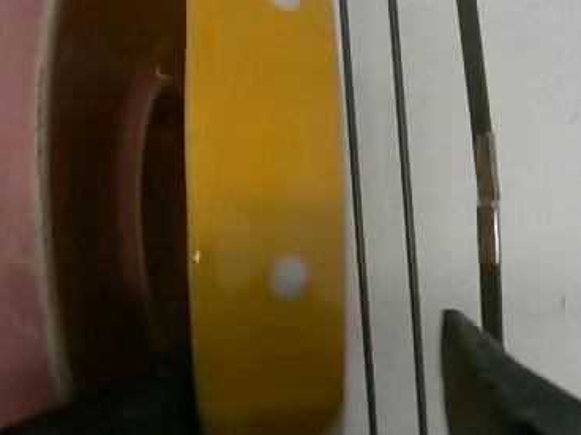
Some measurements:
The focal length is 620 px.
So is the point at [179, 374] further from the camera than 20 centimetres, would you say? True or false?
false
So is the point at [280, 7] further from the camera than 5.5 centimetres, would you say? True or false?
true
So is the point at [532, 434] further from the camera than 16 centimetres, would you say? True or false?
false
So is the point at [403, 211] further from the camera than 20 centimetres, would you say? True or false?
true
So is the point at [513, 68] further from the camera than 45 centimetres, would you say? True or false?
false
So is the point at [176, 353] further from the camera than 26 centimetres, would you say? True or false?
false
